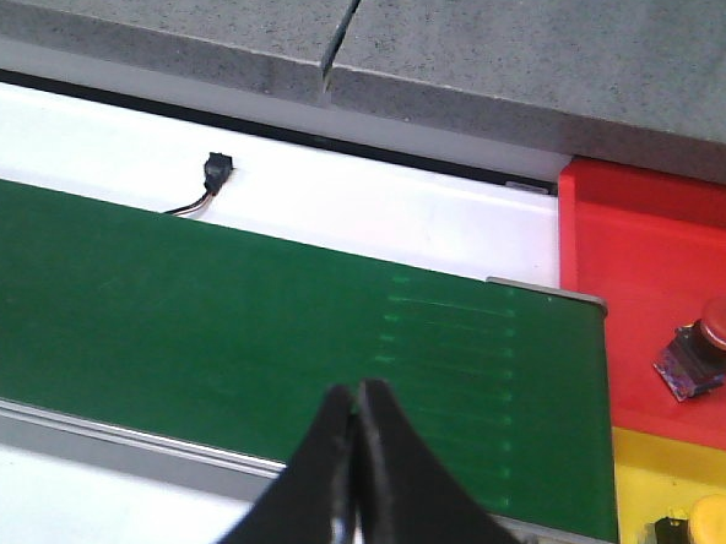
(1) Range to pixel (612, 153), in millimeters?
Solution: I'd estimate 499 mm.
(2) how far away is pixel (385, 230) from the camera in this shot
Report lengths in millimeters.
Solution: It's 510 mm away.
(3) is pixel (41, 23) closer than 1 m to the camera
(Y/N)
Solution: Y
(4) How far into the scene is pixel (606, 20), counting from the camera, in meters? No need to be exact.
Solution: Depth: 0.57 m.
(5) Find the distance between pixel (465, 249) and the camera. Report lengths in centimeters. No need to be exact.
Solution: 51 cm, roughly.
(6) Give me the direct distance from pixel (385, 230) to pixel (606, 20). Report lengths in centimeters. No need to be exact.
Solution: Roughly 30 cm.
